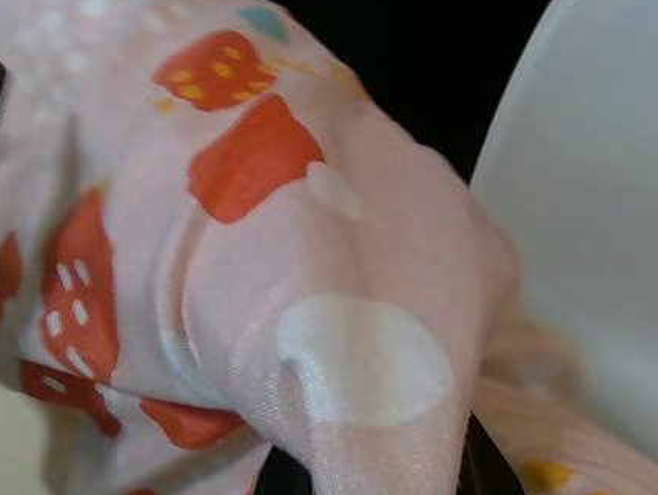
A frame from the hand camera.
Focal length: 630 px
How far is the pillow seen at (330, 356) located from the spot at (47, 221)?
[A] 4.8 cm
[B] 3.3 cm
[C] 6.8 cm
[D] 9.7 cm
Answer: [D] 9.7 cm
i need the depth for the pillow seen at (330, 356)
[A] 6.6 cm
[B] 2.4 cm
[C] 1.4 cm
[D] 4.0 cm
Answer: [A] 6.6 cm
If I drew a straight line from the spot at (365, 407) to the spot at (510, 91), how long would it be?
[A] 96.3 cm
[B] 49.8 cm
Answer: [B] 49.8 cm
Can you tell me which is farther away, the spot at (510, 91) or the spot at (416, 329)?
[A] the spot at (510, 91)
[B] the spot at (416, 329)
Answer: [A] the spot at (510, 91)
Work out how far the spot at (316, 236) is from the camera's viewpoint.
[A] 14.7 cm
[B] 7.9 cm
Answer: [B] 7.9 cm
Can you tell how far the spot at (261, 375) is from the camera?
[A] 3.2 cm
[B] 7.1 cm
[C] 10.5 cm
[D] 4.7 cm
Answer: [B] 7.1 cm
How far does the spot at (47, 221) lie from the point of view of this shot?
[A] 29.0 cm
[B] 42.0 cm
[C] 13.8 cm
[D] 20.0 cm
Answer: [C] 13.8 cm
